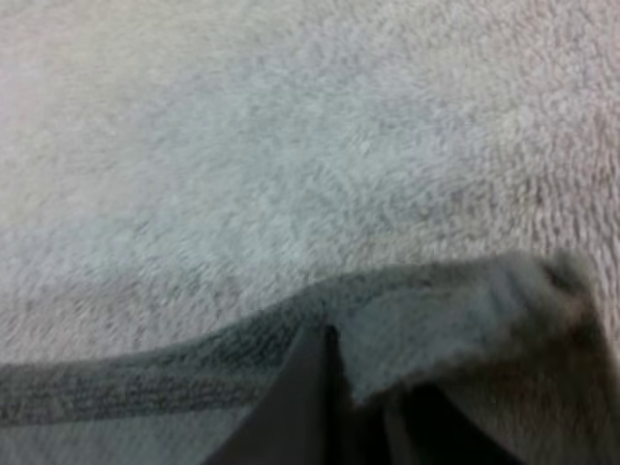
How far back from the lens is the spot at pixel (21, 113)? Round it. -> Around 23 centimeters.
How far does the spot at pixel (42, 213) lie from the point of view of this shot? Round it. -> Around 23 centimeters.
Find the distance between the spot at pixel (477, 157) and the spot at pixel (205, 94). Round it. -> Around 9 centimeters.
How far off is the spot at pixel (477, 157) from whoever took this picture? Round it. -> Around 15 centimeters.
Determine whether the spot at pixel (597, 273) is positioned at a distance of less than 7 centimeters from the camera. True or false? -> False.
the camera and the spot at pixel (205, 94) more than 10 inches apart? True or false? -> False.
